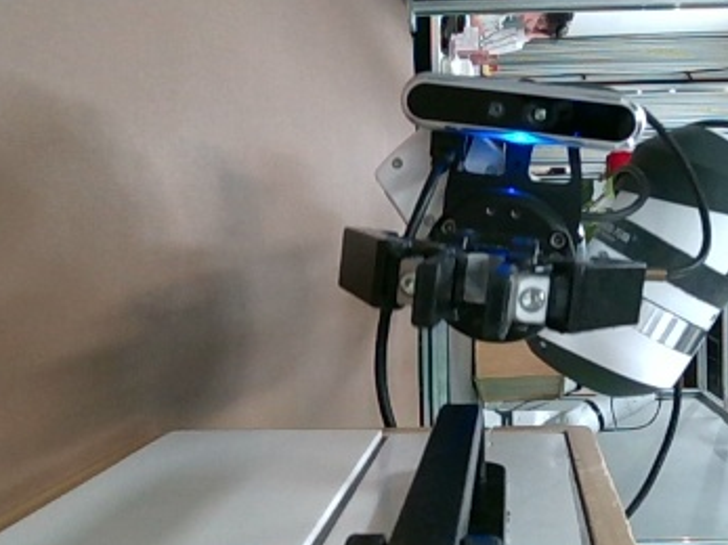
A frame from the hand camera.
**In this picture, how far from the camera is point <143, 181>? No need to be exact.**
The camera is 40 cm from point <143, 181>.

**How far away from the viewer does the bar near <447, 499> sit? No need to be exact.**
I'd say 17 cm.

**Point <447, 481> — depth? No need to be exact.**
Around 18 cm.

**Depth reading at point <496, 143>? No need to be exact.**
About 41 cm.

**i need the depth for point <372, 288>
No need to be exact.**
That's 39 cm.

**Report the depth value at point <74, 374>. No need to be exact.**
Somewhere near 34 cm.

